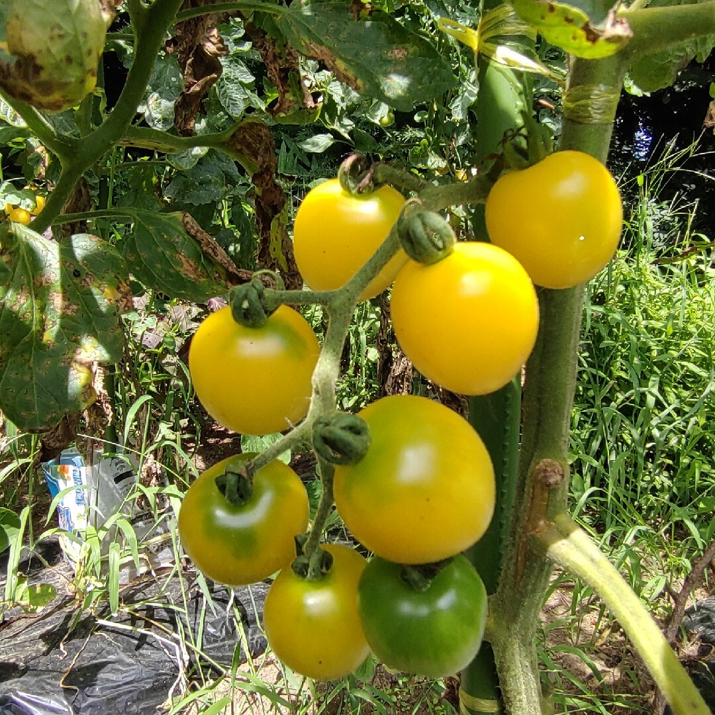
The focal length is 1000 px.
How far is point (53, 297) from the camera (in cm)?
28.2
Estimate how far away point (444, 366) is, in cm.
18.6
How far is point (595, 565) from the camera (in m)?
0.205
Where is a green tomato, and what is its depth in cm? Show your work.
Position in the image: (244, 524)
Opposite edges: (187, 553), (304, 490)
Span in the image = √((304 - 187)² + (553 - 490)²) = 133 px
Actual span ≈ 2.8 cm
Distance from the camera = focal length × actual span / span in the image = 1000 × 2.8 / 133 = 21.1 cm
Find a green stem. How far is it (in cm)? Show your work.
Position in the image: (437, 190)
Opposite edges: (373, 178), (488, 194)
Span in the image = √((488 - 373)² + (194 - 178)²) = 116 px
Actual span ≈ 2.4 cm
Distance from the camera = focal length × actual span / span in the image = 1000 × 2.4 / 116 = 20.7 cm
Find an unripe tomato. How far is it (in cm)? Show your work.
Position in the image: (416, 482)
Opposite edges: (416, 562), (418, 398)
Span in the image = √((418 - 416)² + (562 - 398)²) = 164 px
Actual span ≈ 3.0 cm
Distance from the camera = focal length × actual span / span in the image = 1000 × 3.0 / 164 = 18.3 cm
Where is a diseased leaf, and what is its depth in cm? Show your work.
Position in the image: (171, 257)
Opposite edges: (133, 229), (222, 293)
Span in the image = √((222 - 133)² + (293 - 229)²) = 110 px
Actual span ≈ 3.4 cm
Distance from the camera = focal length × actual span / span in the image = 1000 × 3.4 / 110 = 30.9 cm
